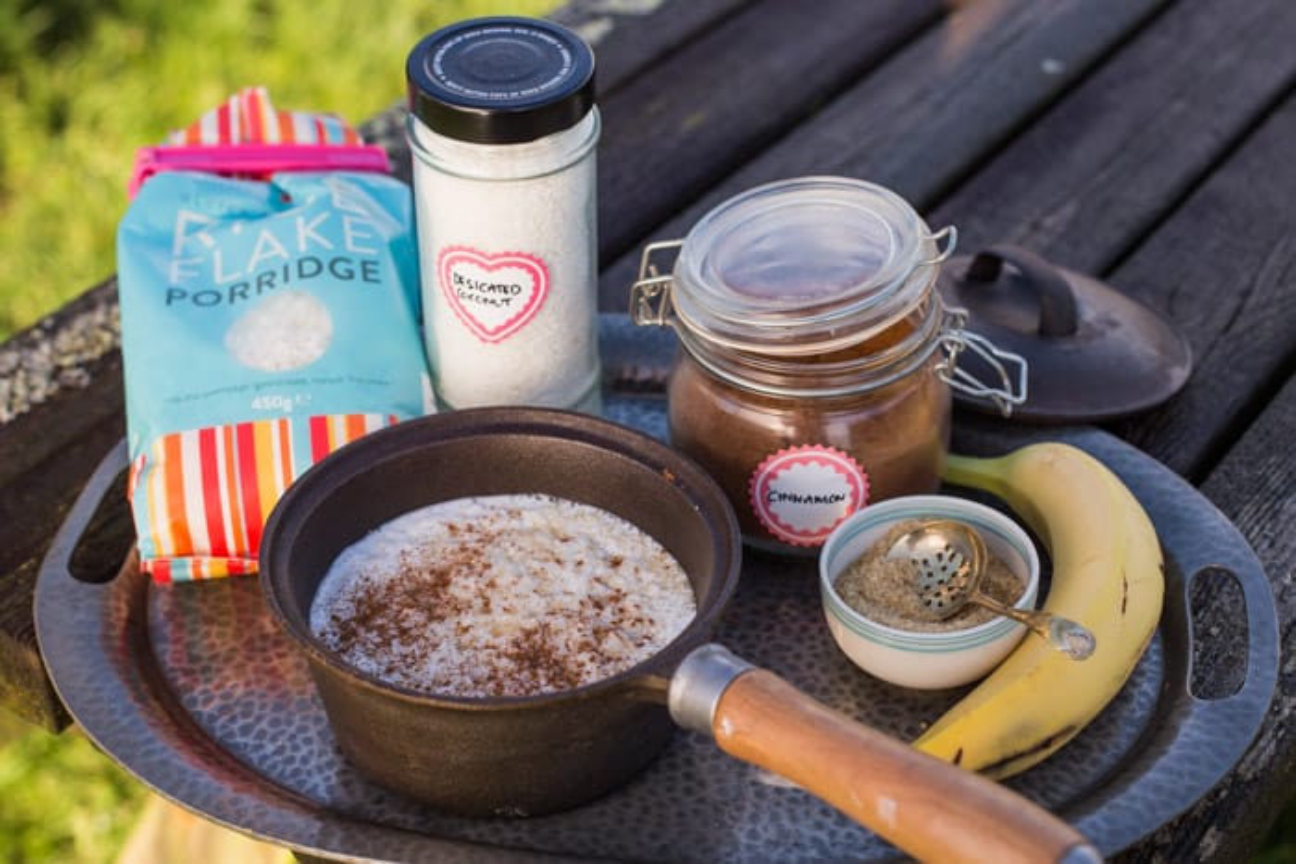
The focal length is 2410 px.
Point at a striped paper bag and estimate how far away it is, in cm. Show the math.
Position in the image: (258, 330)
Edges: (199, 578), (306, 115)
Span in the image = √((306 - 199)² + (578 - 115)²) = 475 px
Actual span ≈ 17.9 cm
Distance = focal length × actual span / span in the image = 2410 × 17.9 / 475 = 90.8 cm
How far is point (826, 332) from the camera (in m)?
0.830
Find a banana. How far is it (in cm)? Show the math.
Position in the image: (1076, 591)
Edges: (1017, 772), (1095, 461)
Span in the image = √((1095 - 1017)² + (772 - 461)²) = 321 px
Actual span ≈ 11.0 cm
Distance = focal length × actual span / span in the image = 2410 × 11.0 / 321 = 82.6 cm
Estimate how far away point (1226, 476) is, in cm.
95.8
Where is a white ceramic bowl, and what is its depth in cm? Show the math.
Position in the image: (915, 644)
Edges: (824, 613), (1037, 580)
Span in the image = √((1037 - 824)² + (613 - 580)²) = 216 px
Actual span ≈ 7.3 cm
Distance = focal length × actual span / span in the image = 2410 × 7.3 / 216 = 81.4 cm
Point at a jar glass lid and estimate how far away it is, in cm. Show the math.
Position in the image: (804, 265)
Edges: (672, 287), (935, 243)
Span in the image = √((935 - 672)² + (287 - 243)²) = 267 px
Actual span ≈ 9.5 cm
Distance = focal length × actual span / span in the image = 2410 × 9.5 / 267 = 85.7 cm
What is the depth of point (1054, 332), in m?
0.981
